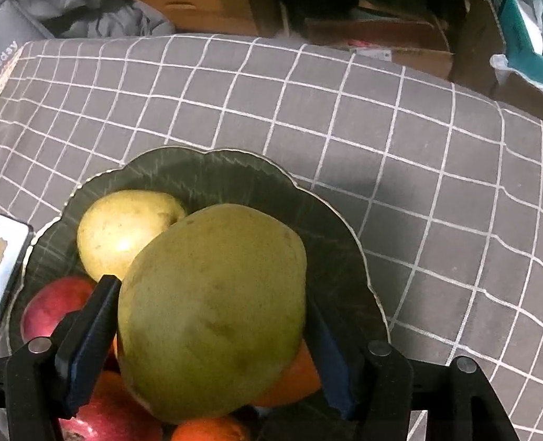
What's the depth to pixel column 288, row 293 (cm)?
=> 9.7 cm.
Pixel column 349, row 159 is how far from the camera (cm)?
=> 20.7 cm.
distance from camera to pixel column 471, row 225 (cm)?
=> 16.9 cm.
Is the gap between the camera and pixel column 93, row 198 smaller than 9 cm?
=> No.
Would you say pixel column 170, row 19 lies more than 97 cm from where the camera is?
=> No.
